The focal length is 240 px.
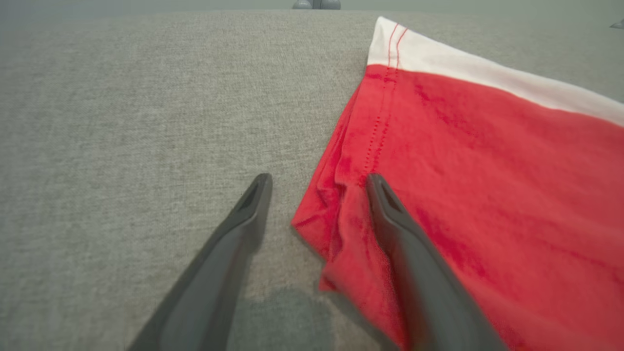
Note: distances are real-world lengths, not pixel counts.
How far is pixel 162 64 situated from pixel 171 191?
86mm

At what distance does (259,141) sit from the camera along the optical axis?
109 mm

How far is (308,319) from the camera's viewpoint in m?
0.075

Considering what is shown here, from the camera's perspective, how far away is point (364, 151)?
106 mm

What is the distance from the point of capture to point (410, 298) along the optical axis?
0.066m

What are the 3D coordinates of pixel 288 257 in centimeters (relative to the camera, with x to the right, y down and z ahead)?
(-0.9, 3.2, 8.4)

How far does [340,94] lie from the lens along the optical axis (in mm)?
132

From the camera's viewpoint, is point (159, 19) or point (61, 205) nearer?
point (61, 205)

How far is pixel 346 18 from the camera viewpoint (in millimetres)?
186

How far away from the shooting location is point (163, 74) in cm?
12.7

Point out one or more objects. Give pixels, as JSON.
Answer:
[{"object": "garment", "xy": [487, 171]}]

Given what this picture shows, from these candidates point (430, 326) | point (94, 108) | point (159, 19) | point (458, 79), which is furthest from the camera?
point (159, 19)

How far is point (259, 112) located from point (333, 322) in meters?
0.094

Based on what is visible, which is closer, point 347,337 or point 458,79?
point 347,337

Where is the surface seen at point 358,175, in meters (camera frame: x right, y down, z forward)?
(0.018, 0.004, 0.101)

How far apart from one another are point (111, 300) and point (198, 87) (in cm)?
10.0

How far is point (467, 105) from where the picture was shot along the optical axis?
0.413 feet

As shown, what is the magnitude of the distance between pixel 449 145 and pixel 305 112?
0.071 metres
